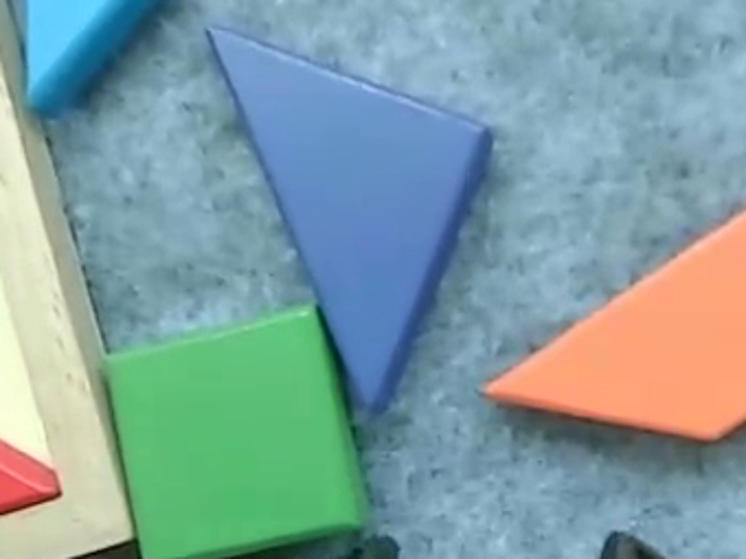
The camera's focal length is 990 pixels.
**Would the green square mostly fit inside a crop of the image's right half?**
No.

**Which half of a mirrored copy of this photo contains the green square, right or left?**
Right.

